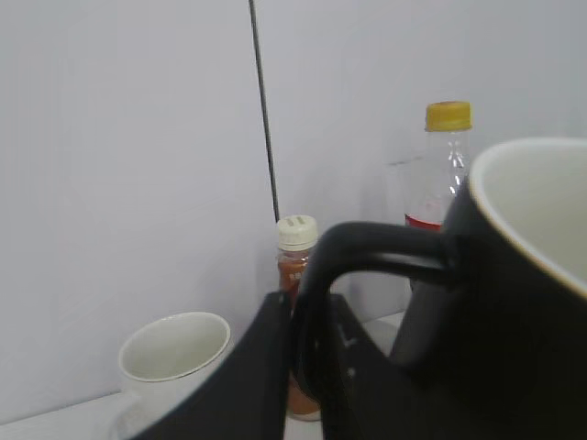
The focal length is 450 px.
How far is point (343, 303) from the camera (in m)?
0.11
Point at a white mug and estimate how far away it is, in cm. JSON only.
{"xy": [174, 353], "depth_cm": 36.8}
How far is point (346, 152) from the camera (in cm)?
43.3
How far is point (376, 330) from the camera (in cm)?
47.3
